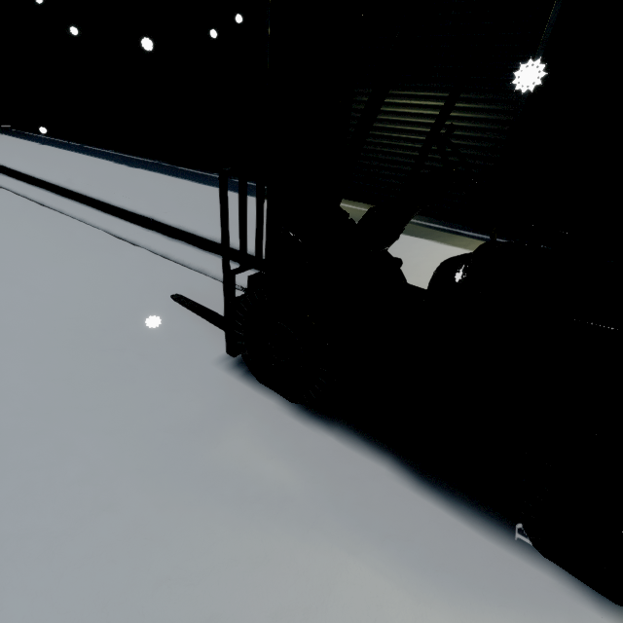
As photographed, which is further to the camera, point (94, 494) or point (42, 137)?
point (42, 137)

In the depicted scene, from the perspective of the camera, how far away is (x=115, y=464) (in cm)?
153

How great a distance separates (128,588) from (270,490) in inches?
24.4

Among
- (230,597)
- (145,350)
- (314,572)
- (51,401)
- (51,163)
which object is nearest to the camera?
(230,597)

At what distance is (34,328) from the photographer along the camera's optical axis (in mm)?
2367

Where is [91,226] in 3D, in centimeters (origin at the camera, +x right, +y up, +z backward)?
(-319, 123, -450)

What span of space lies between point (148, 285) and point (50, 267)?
44.3 inches

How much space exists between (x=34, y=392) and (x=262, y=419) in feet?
4.47

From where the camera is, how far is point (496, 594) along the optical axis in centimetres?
125

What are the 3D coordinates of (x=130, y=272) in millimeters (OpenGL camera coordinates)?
(-1955, 427, -3373)

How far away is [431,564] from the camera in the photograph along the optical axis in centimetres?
130

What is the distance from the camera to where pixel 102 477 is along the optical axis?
148cm

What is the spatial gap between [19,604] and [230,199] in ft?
18.9

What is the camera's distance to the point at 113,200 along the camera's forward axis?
4785 mm

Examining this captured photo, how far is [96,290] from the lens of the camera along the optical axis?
2.97 meters

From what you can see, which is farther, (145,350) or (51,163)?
(51,163)

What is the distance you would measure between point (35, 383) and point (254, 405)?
1.36 metres

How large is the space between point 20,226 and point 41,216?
531 mm

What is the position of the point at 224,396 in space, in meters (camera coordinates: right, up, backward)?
(-0.55, -0.54, -1.98)

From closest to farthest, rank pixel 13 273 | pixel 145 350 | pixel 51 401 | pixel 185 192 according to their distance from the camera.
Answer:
pixel 51 401
pixel 145 350
pixel 13 273
pixel 185 192

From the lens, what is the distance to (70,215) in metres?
4.72

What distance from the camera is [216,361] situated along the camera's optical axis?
89.2 inches

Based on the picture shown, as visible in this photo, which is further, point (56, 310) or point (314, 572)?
point (56, 310)
